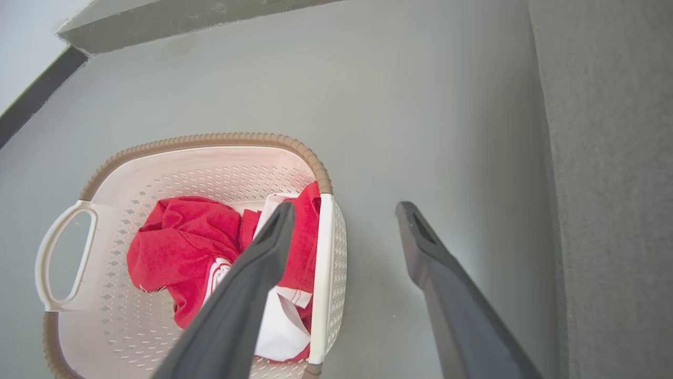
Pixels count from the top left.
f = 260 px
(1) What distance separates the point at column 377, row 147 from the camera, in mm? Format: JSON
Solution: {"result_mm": 351}
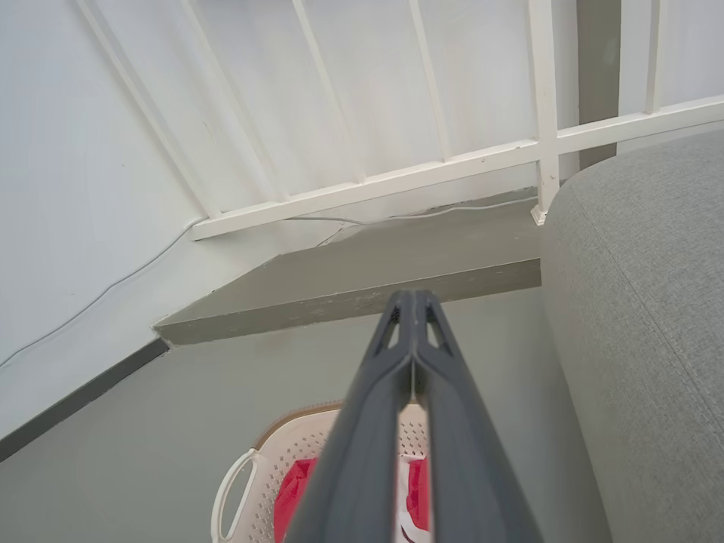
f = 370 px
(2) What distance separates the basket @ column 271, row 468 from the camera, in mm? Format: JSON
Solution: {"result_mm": 513}
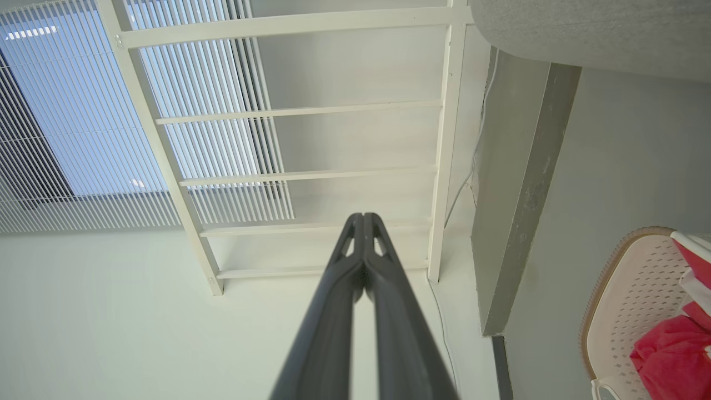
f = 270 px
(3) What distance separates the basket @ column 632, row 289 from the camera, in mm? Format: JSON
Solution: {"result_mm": 379}
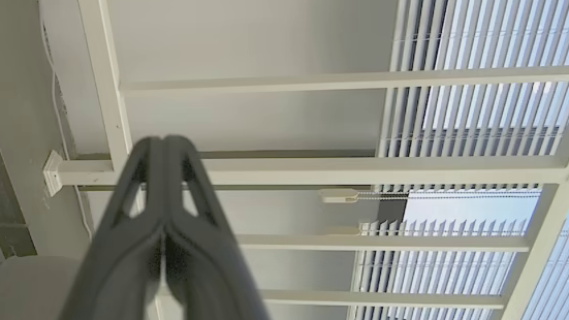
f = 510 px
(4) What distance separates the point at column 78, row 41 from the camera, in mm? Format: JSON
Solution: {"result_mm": 1036}
